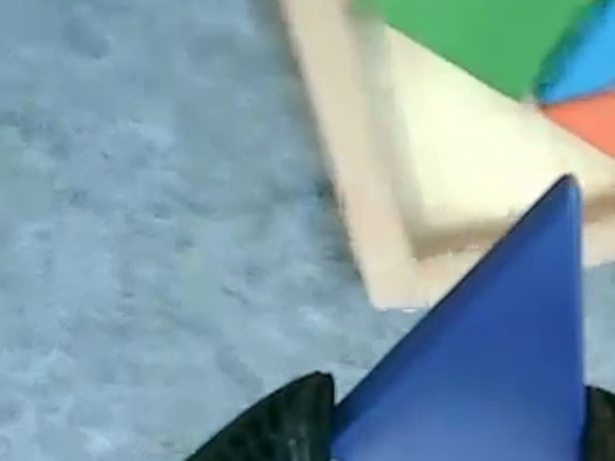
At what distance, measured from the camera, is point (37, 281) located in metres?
0.18

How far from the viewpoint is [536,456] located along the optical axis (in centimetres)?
11.0

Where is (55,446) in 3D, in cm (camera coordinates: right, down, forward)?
(-5.4, 4.8, 19.8)

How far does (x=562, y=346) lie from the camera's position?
0.10 meters

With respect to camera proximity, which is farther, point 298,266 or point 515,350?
point 298,266

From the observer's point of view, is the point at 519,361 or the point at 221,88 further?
the point at 221,88

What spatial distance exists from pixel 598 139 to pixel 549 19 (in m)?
0.02

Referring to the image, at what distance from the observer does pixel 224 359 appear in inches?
7.34

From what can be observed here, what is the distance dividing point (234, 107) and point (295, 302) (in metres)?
0.04

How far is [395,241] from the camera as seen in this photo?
0.17 m

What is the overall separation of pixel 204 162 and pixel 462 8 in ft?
0.19

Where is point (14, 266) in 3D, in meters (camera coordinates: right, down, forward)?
(-0.057, 0.007, 0.182)

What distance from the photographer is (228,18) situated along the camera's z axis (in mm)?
159

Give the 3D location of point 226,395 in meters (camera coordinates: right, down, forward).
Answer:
(-0.017, 0.036, 0.190)

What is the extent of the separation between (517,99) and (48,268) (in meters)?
0.10

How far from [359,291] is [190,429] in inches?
2.00

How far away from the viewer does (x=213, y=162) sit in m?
0.17

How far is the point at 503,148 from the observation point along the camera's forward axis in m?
0.16

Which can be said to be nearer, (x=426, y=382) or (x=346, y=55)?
(x=426, y=382)

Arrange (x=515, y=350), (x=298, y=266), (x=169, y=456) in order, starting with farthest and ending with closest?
(x=169, y=456) → (x=298, y=266) → (x=515, y=350)

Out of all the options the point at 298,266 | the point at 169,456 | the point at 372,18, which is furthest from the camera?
the point at 169,456

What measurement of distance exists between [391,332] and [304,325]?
18mm

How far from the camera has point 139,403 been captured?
19.2 cm
